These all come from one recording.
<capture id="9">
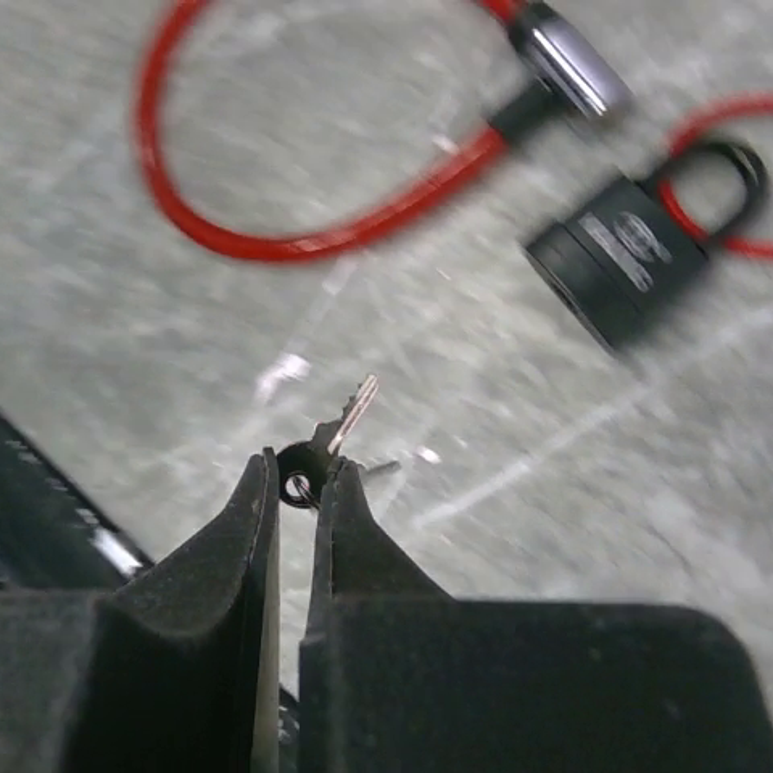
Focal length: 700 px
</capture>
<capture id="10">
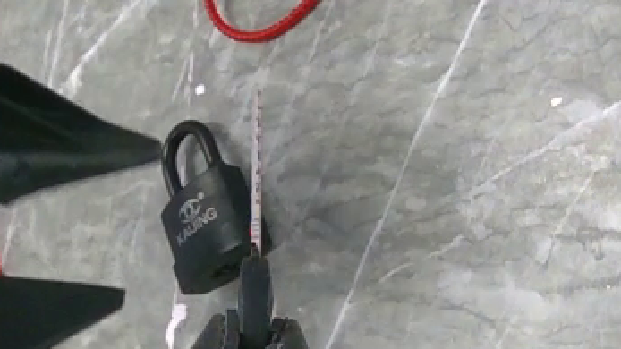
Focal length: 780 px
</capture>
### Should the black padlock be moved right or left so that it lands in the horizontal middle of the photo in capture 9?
Left.

